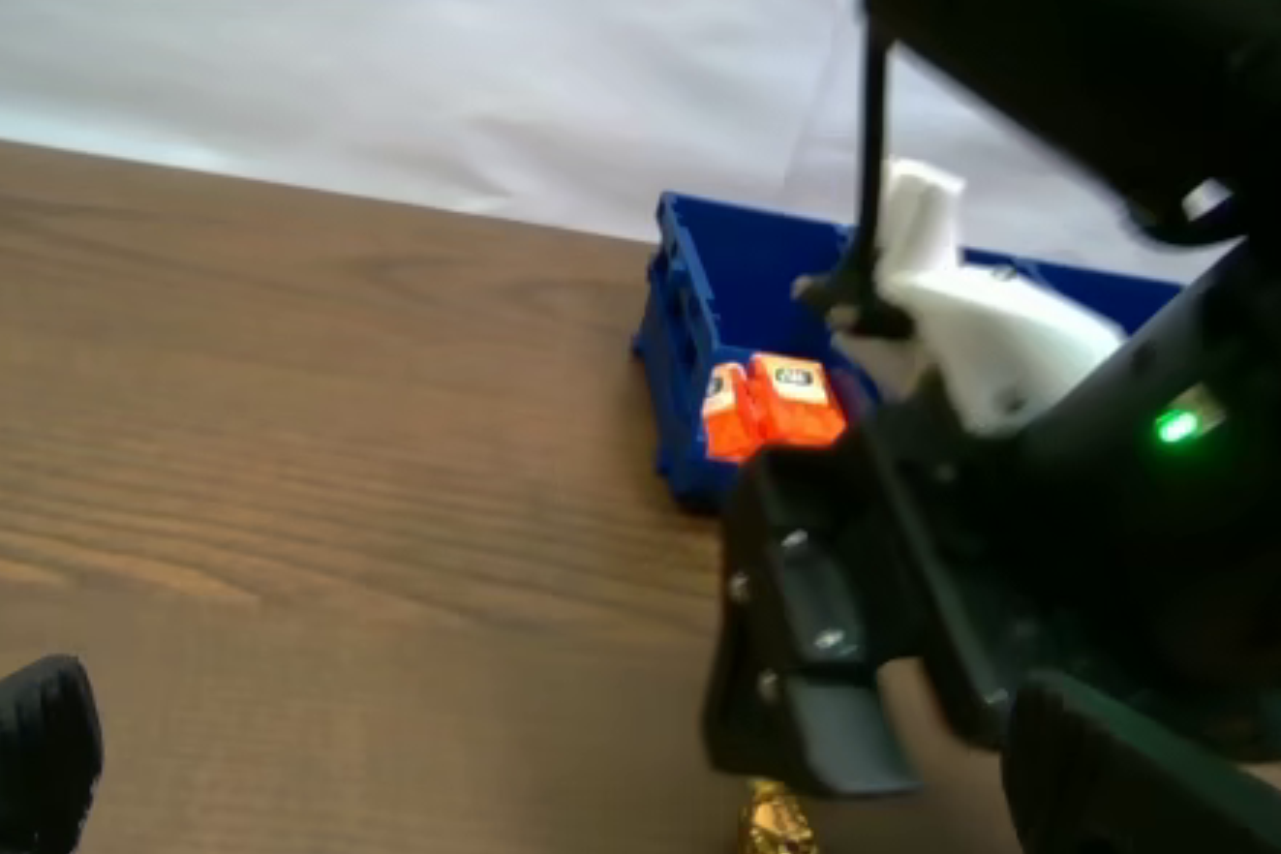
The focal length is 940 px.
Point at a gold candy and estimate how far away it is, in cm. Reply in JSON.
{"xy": [774, 826], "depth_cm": 26.3}
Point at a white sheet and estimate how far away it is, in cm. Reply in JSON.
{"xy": [524, 36], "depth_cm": 54.3}
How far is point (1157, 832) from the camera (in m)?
0.07
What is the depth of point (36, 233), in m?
0.50
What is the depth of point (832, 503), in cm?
19.3
